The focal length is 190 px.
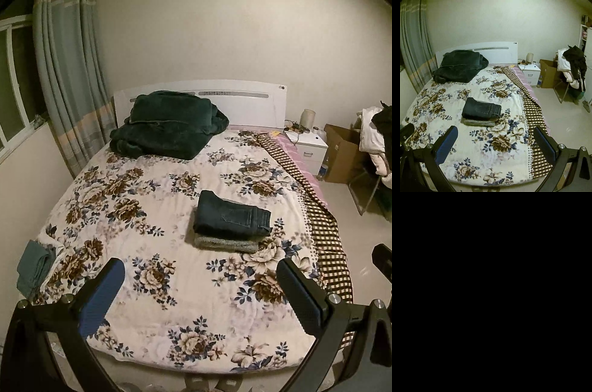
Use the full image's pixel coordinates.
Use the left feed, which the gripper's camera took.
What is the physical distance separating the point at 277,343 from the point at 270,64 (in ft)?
6.90

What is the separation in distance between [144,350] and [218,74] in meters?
2.09

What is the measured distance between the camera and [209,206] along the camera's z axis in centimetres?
78.5

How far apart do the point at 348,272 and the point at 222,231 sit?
64.6 centimetres

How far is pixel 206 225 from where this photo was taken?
719 mm

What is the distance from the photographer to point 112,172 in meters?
1.21

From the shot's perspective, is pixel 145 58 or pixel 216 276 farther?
pixel 145 58

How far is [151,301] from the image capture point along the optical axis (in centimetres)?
60.2

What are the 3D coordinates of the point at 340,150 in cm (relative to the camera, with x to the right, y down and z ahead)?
(153.6, -51.4, 150.1)

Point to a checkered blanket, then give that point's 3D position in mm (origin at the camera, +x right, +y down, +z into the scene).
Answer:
(318, 217), at (649, 106, 821)

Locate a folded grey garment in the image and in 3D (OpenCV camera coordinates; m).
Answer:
(226,243), at (0.125, 0.192, 0.727)

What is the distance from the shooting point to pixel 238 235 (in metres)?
0.71

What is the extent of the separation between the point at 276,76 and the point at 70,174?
218.5 cm

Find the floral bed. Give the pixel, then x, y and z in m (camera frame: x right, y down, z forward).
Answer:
[144,211], at (-0.270, 0.079, 0.934)

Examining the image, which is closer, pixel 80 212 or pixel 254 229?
pixel 254 229

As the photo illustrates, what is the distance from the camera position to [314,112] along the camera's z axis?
1.60 meters

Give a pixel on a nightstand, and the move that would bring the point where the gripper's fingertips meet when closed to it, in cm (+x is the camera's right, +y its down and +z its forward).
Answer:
[308, 149], offset (113.5, -53.1, 147.8)

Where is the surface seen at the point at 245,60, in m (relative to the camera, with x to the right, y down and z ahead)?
(0.470, -1.327, 1.401)

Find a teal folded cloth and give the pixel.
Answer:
(34, 271)

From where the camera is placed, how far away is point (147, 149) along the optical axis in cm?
130.5

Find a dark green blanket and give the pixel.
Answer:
(165,129)

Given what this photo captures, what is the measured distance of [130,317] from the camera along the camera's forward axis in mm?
561

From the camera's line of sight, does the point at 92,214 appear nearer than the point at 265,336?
No
